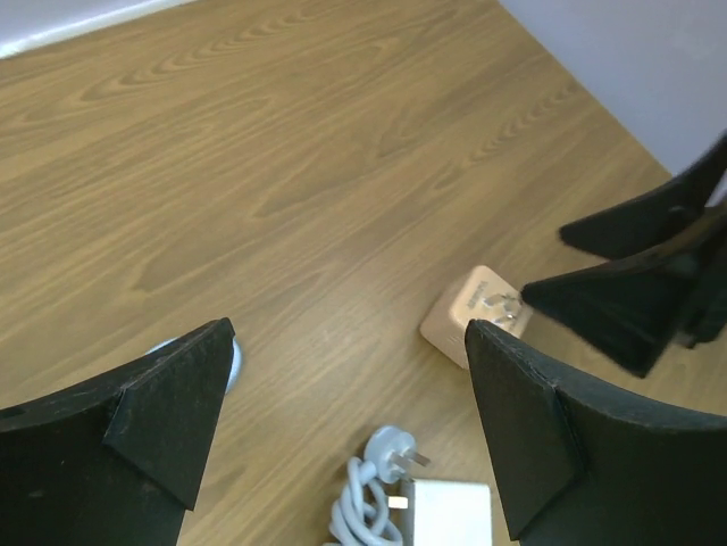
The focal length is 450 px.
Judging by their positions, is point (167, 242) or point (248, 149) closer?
point (167, 242)

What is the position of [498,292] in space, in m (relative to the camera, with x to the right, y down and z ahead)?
(0.098, 0.010, 0.331)

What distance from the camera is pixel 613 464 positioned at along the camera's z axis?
0.063 metres

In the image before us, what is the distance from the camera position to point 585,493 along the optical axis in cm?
7.1

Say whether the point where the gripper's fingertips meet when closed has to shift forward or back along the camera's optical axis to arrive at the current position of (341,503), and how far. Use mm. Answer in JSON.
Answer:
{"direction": "forward", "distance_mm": 123}

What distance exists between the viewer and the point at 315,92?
437 mm

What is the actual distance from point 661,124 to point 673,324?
43.1cm

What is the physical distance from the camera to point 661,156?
0.543 meters

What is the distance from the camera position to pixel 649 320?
0.228 m

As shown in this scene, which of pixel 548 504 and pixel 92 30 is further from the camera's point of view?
pixel 92 30

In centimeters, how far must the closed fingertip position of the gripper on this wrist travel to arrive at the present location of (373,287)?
22.6

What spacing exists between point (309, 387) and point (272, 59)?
32.1 cm

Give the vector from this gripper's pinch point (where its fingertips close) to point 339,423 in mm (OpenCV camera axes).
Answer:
(-15, 90, 177)

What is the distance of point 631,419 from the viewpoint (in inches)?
2.57

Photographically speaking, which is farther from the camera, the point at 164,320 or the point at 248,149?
the point at 248,149

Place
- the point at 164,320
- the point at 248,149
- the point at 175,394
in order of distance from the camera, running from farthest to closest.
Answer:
1. the point at 248,149
2. the point at 164,320
3. the point at 175,394

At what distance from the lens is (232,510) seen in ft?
0.948

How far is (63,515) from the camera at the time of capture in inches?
2.73

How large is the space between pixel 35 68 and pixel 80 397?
41.5cm

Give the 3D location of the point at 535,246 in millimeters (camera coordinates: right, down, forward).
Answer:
(166, -32, 435)

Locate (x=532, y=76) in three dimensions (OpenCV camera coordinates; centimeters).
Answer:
(20.0, -24.4, 53.2)

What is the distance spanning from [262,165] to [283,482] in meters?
0.257

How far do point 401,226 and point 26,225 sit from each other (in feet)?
0.959

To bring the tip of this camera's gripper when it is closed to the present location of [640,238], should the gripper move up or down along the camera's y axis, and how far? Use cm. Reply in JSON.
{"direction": "up", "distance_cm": 4.4}

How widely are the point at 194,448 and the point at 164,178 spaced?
30.0cm

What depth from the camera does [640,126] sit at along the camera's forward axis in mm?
544

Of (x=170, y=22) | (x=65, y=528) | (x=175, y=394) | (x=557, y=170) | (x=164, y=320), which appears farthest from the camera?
(x=557, y=170)
